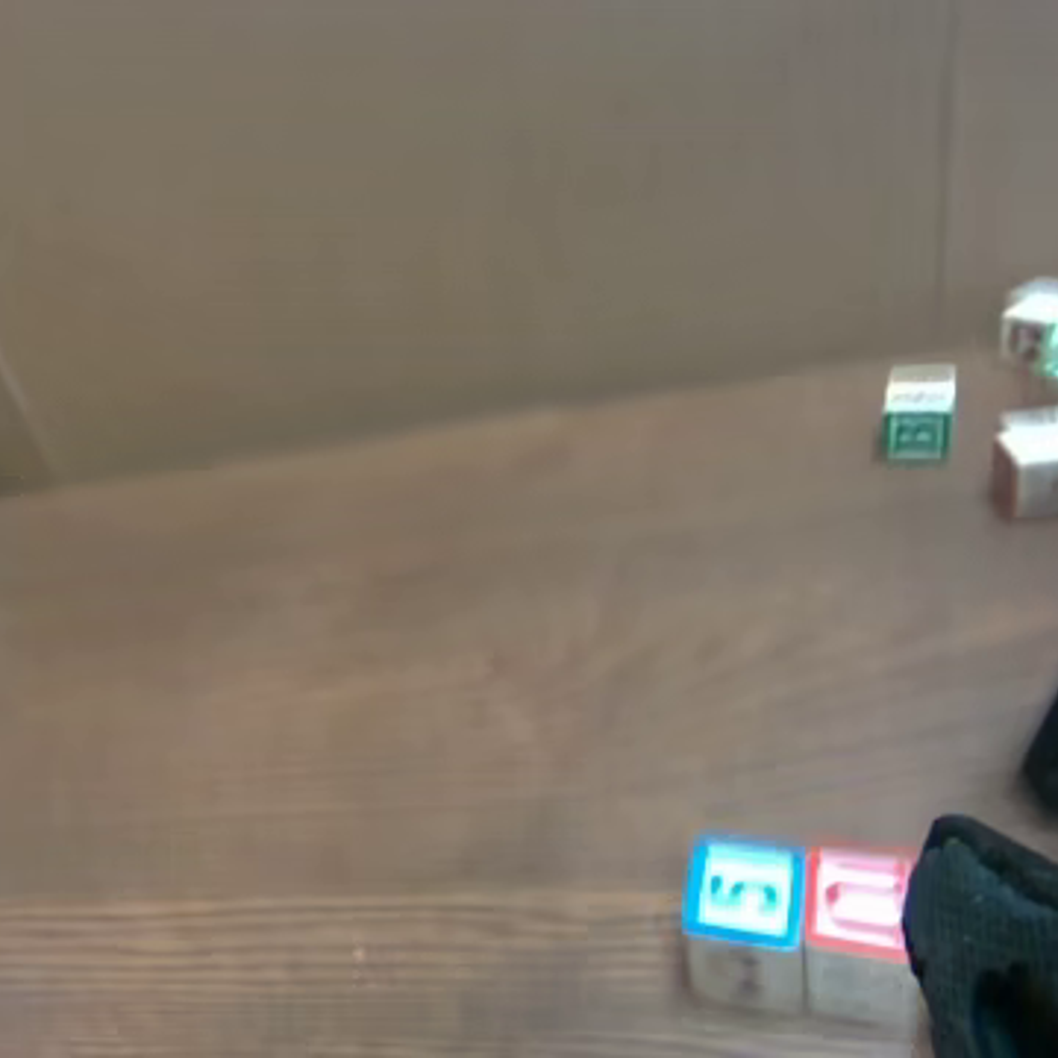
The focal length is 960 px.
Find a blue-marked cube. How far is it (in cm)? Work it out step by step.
Location: (742, 900)
Edges: (683, 925), (800, 925)
Apparent size = 800 - 683 = 117 px
Physical size ≈ 3.0 cm
Depth = focal length * physical size / apparent size = 960 * 3.0 / 117 = 24.6 cm
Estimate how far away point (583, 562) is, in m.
0.474
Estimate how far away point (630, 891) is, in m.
0.310
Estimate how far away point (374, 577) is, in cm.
51.1
